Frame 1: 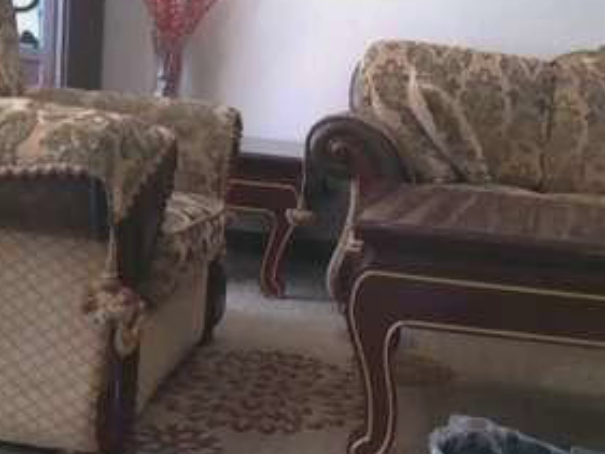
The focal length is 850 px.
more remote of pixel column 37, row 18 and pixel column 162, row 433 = Pixel column 37, row 18
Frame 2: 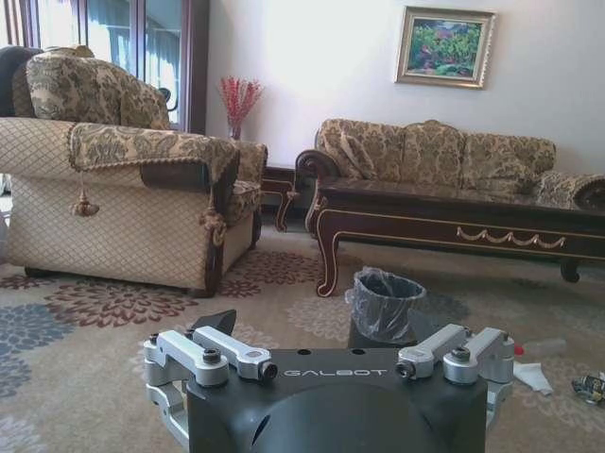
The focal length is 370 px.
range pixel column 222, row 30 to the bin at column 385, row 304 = 341 cm
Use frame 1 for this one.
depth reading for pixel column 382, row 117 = 297 cm
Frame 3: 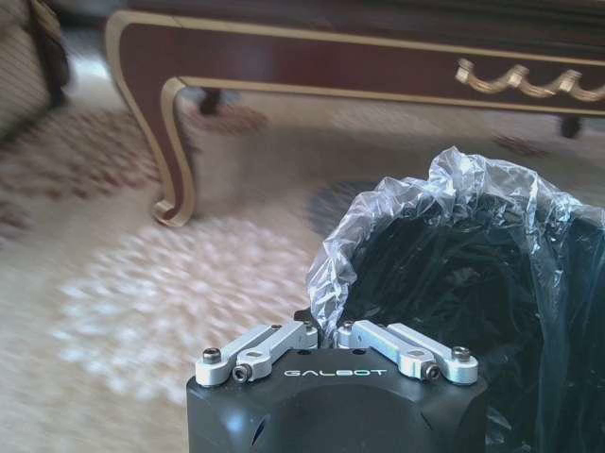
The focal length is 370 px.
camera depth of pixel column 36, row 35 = 111 cm
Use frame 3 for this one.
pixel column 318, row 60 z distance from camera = 65 cm
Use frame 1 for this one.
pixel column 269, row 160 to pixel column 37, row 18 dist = 123 cm
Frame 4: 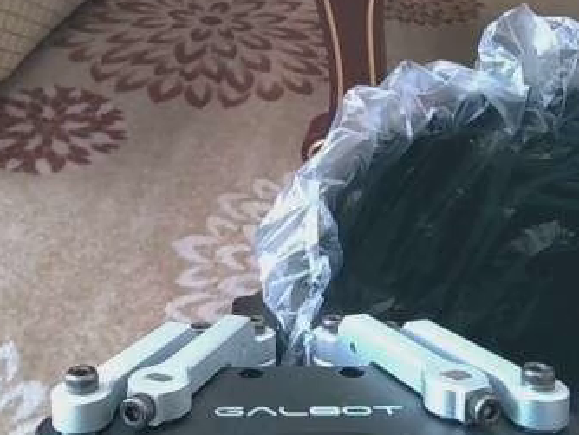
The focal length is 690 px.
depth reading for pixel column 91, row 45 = 115 cm
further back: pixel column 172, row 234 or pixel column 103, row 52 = Pixel column 103, row 52
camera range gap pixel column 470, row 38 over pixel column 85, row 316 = 59 cm
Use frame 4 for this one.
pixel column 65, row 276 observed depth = 76 cm
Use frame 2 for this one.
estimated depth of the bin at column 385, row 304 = 107 cm
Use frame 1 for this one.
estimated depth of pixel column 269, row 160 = 296 cm
